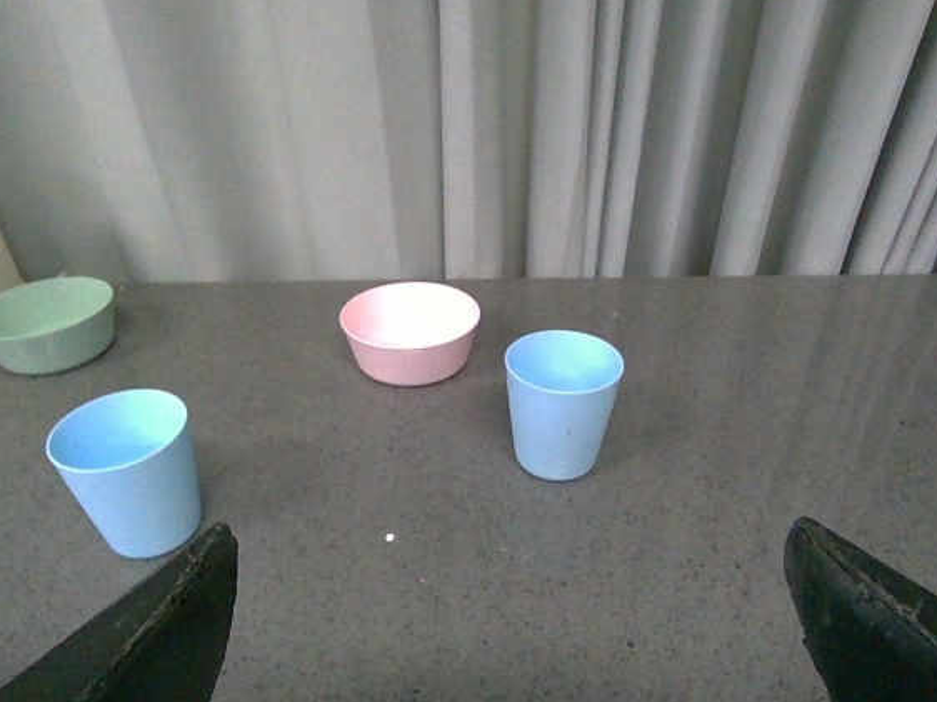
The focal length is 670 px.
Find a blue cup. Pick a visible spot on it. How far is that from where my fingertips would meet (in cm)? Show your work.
Where the fingertips would meet: pixel (506, 538), depth ≈ 10.0 cm
Blue cup: pixel (562, 374), depth ≈ 47.7 cm
Ahead = object depth - fingertip depth = 47.7 - 10.0 = 37.7 cm
Right of the fingertips ≈ 7.0 cm
Down from the fingertips ≈ -3.4 cm
Total distance = √(ahead² + right² + down²) = √(37.7² + 7.0² + (-3.4)²) = 38.5 cm
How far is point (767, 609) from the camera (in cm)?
36.7
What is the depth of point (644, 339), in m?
0.63
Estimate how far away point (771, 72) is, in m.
0.62
